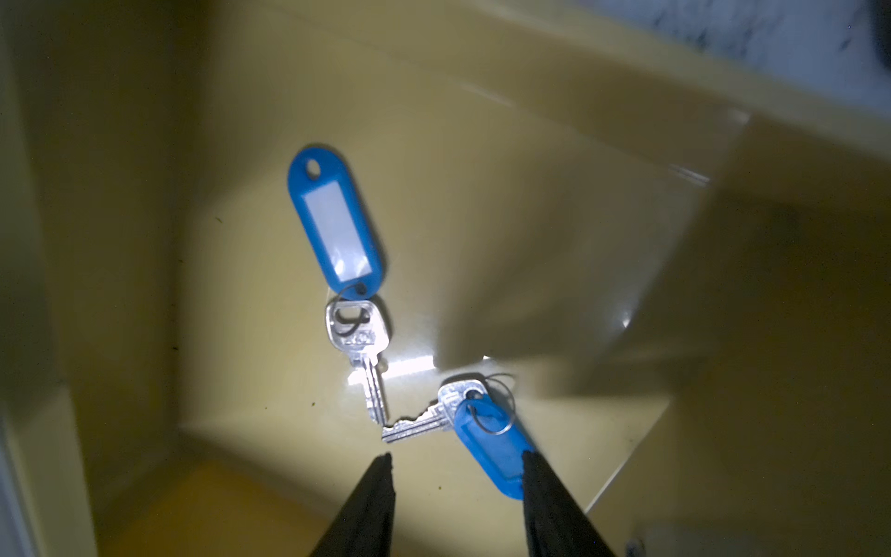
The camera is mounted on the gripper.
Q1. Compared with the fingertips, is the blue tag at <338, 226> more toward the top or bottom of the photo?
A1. The blue tag at <338, 226> is nearer the top of the photo than the fingertips.

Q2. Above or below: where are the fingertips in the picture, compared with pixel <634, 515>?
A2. In the picture, the fingertips are above pixel <634, 515>.

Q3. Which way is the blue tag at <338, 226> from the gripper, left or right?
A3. Compared with the jaws, the blue tag at <338, 226> is off to the left.

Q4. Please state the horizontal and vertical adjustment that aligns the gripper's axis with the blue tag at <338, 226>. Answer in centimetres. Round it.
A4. The sideways and vertical offset from the gripper's axis to the blue tag at <338, 226> is 4 cm left and 6 cm up.

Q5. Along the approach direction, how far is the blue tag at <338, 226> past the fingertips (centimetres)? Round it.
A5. Moving straight along its axis, the tool tip reaches the level of the blue tag at <338, 226> after 4 cm.

